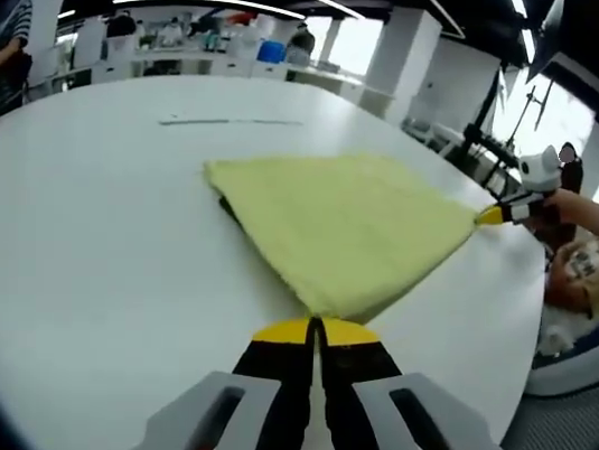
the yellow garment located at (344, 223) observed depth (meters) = 0.222
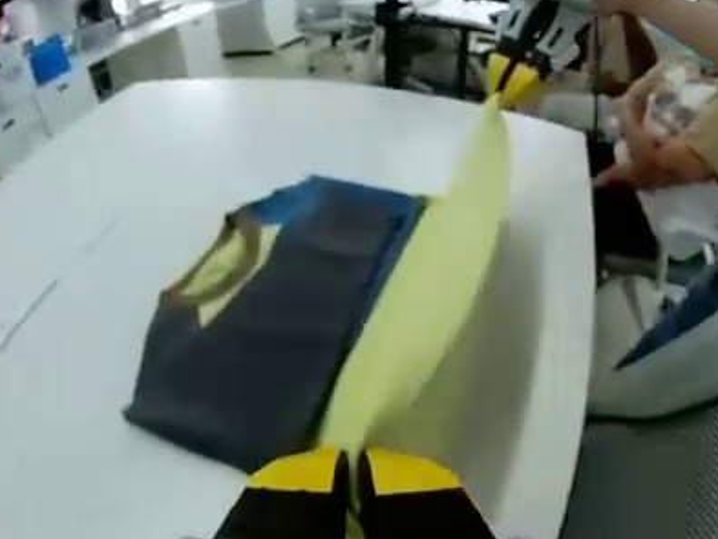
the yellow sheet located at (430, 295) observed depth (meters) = 0.150
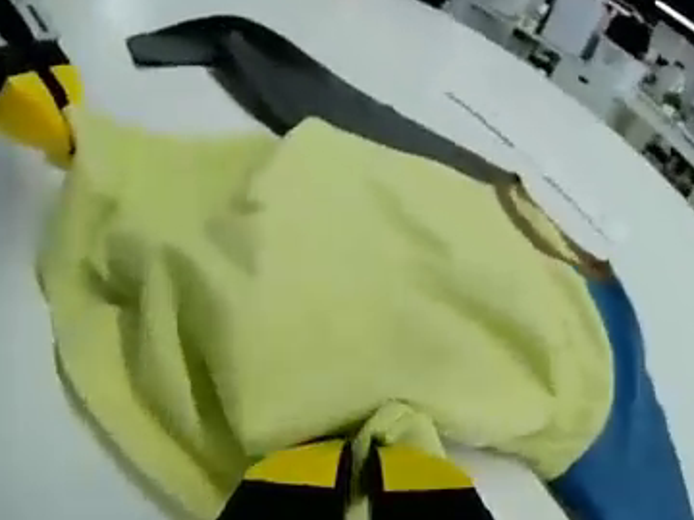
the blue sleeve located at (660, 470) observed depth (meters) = 0.177
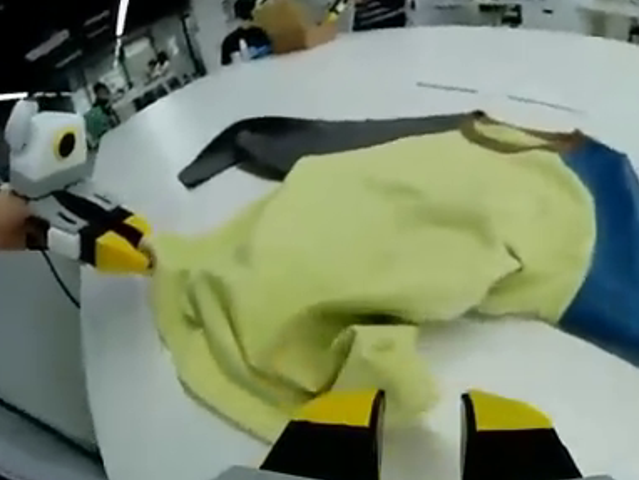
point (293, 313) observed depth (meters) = 0.171
